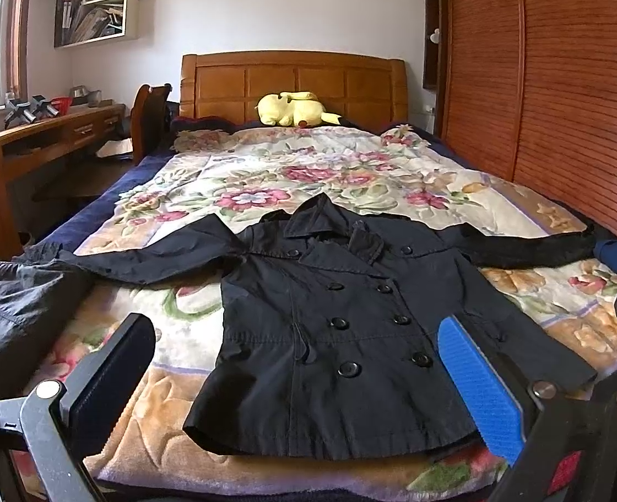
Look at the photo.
Query: How far from the camera would you say the headboard @ <293, 80> is?
Result: About 192.2 cm.
Query: What is the depth value of the black coat @ <348, 327>?
Result: Looks like 46.3 cm.
Query: distance from camera to the floral blanket @ <283, 177>?
Result: That's 116.2 cm.
